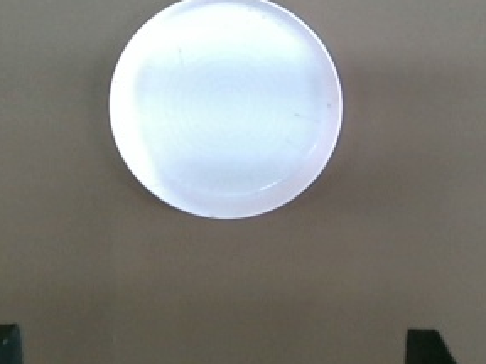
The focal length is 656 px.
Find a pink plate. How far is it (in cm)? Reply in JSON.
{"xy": [225, 107], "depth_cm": 53.8}
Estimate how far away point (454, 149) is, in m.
0.55
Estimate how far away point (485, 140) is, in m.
0.55
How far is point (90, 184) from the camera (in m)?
0.55
